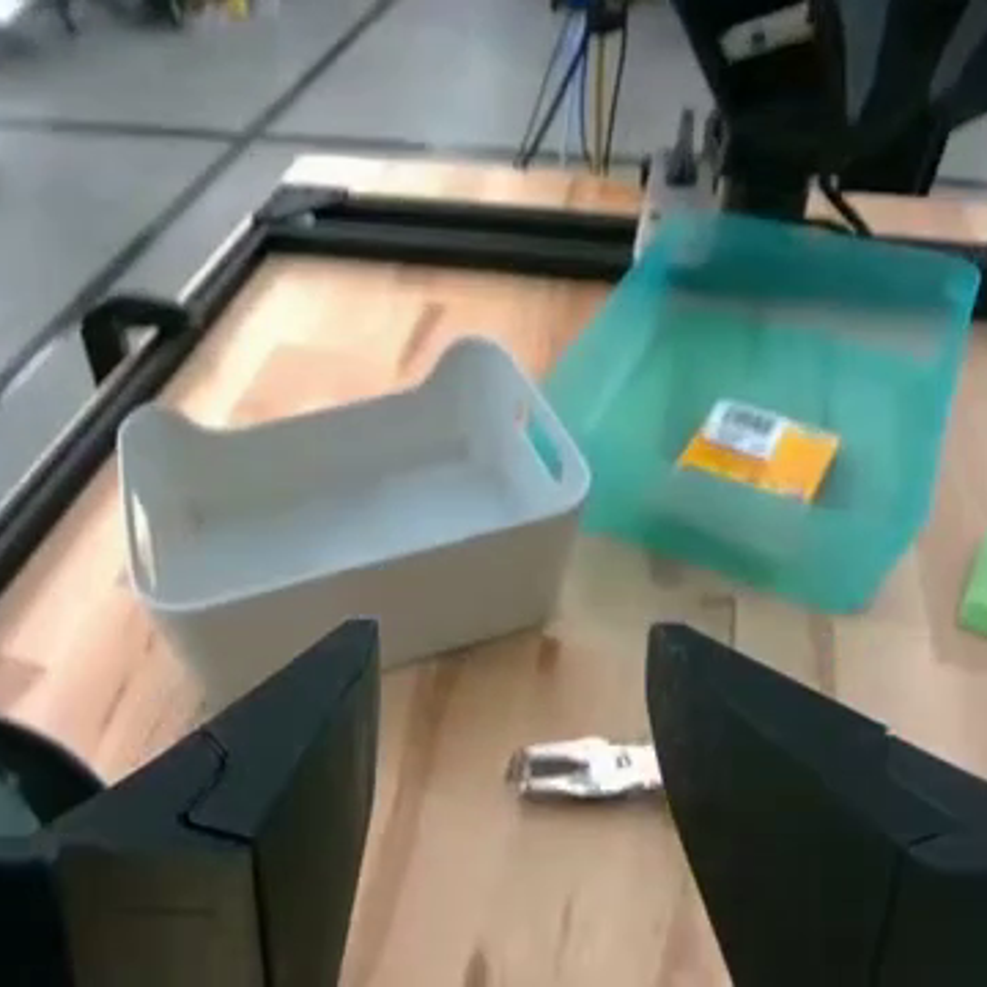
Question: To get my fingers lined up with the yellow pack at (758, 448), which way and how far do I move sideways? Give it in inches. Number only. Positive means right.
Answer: +6.6

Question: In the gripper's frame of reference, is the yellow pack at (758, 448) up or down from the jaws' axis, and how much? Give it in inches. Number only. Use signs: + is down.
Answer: +3.3

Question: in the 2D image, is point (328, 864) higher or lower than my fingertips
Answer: lower

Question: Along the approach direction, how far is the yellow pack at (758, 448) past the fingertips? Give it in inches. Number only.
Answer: 14.7

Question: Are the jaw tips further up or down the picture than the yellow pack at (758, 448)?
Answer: down

